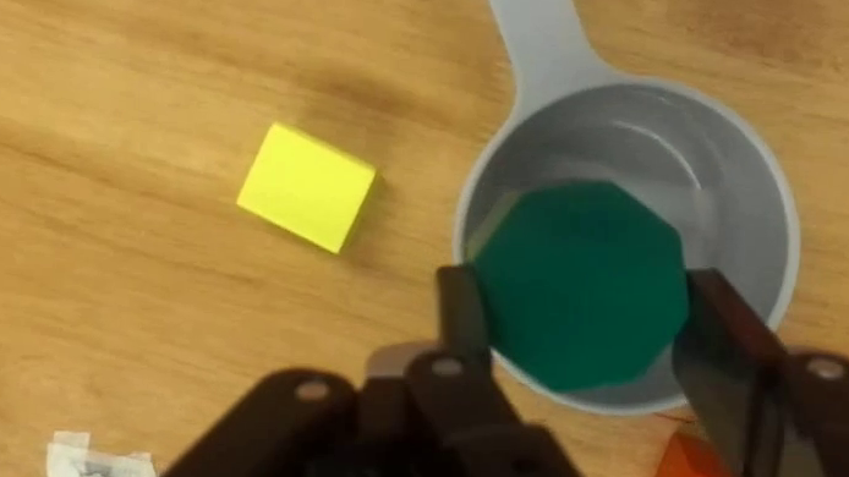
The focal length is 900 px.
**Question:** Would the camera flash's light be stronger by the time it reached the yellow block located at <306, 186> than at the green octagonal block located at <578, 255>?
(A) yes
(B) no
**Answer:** (B)

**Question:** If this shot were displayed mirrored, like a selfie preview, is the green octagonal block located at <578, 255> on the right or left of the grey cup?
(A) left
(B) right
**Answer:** (B)

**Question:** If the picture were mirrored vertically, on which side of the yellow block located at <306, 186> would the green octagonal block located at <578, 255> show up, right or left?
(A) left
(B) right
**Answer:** (B)

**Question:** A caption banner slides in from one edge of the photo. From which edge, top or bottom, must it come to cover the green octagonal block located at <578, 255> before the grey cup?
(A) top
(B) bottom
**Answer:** (B)

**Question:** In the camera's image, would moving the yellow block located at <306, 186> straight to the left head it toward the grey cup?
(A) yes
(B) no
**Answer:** (B)

